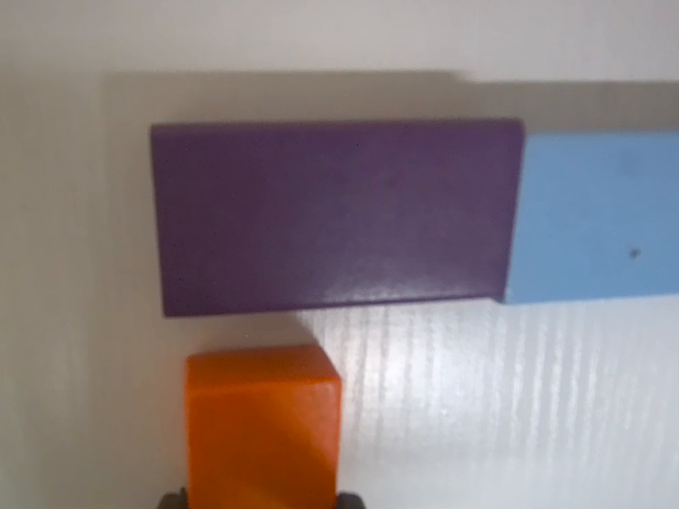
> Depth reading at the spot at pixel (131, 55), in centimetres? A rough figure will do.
7 cm
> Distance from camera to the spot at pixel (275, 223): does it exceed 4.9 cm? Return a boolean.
true
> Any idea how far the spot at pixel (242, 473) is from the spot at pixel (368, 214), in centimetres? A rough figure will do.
5 cm
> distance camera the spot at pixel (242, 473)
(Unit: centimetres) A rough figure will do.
8 cm
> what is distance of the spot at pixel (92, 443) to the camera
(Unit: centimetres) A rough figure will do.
9 cm
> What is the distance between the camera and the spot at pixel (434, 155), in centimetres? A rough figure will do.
8 cm
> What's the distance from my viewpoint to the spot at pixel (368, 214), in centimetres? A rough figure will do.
8 cm
